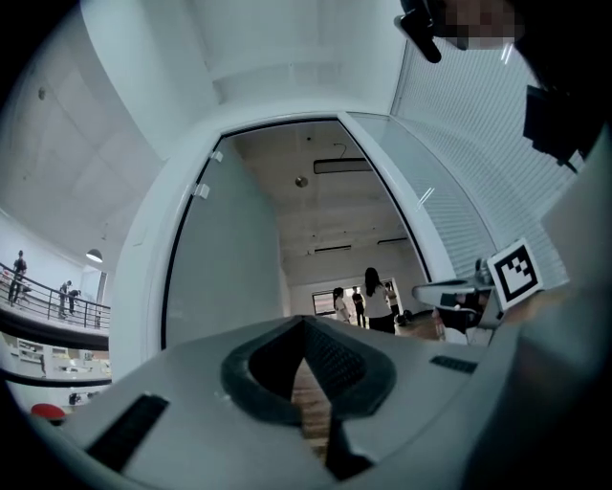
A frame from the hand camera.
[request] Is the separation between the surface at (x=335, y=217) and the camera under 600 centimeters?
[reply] Yes.
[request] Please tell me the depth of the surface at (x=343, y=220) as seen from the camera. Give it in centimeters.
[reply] Roughly 432.2 centimeters.
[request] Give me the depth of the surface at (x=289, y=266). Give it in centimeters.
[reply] Depth: 539.7 centimeters.
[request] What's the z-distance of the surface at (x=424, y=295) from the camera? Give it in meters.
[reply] Close to 0.191 meters.
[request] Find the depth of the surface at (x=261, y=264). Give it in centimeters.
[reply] I'd estimate 106.5 centimeters.
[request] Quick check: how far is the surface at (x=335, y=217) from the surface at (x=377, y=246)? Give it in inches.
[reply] ~109.3 inches
